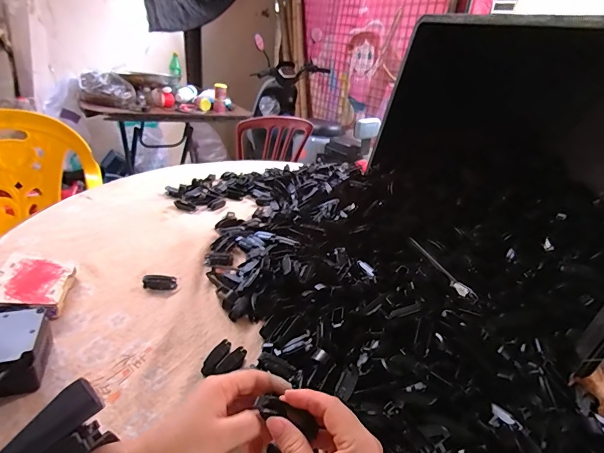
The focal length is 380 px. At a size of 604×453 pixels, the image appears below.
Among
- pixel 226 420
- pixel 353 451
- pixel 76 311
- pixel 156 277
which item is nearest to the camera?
pixel 353 451

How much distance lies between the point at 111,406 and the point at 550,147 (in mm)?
904

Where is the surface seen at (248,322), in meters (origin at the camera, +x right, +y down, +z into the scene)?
(-0.075, 0.136, 0.540)

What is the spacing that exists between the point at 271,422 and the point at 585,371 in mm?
405

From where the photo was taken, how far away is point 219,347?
1.548 feet

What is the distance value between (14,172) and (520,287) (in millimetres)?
1692

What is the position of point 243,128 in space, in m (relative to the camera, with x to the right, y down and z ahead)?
(-0.267, -0.448, 1.735)

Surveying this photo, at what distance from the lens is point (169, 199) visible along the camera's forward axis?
2.822 feet

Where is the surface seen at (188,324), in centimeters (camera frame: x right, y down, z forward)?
(-15.4, 13.3, 51.6)

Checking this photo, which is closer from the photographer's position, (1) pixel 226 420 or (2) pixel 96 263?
(1) pixel 226 420

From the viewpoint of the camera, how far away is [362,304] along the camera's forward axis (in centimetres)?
48.5

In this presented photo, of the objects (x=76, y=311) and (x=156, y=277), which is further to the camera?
(x=156, y=277)

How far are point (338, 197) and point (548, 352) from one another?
1.620 feet

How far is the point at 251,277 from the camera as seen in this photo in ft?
1.91

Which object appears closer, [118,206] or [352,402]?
[352,402]

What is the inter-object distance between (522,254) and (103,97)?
1.96m

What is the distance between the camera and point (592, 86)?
75.3 cm

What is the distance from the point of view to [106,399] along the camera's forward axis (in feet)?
1.34

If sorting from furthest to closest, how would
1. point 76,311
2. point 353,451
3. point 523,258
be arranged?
point 523,258, point 76,311, point 353,451

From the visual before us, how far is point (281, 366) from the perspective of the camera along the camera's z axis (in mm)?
437

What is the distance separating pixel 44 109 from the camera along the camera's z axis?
1.88 meters

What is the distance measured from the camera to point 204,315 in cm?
53.8

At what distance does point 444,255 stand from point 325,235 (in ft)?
0.75
